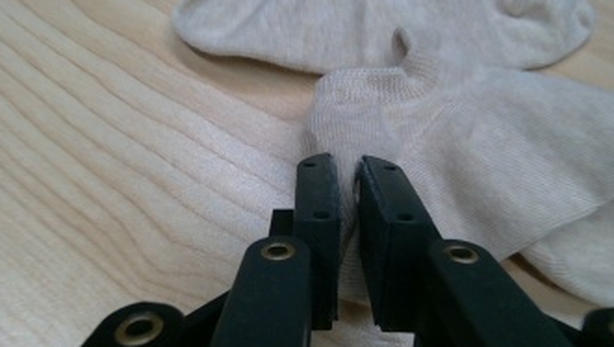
### What's the 3D distance the spot at <525, 39> to the spot at <425, 338>? Give it in cm. Number only.
14.0

### For this image, determine the depth of the spot at <525, 39>. Give it in cm. Number only.
16.2

### distance from camera to the spot at <557, 257>? Give it in cm. Number only.
9.7

### How far from the camera would you say the spot at <574, 192> is? Give it in cm. Number only.
9.2

### What's the camera's distance to the spot at <425, 338>? Give it in cm. Number only.
7.2

### How far does the spot at <557, 257> sit from the spot at <574, 192>? Give it in cm. Number only.
1.7

### What's the depth to the spot at <286, 188>? Give it in cm. Number only.
12.6

